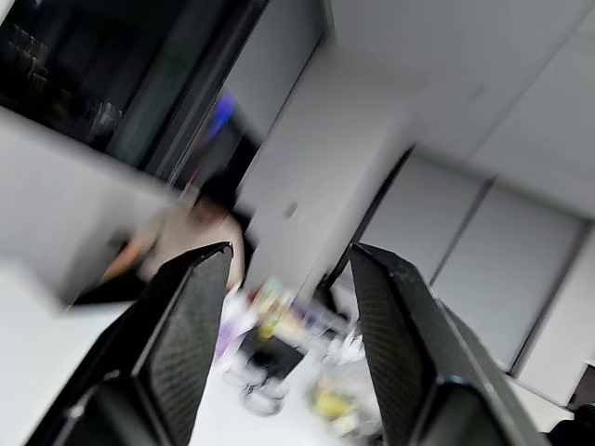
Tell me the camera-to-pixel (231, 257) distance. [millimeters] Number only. 102
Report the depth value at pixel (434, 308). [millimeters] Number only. 61
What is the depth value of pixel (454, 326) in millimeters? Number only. 58
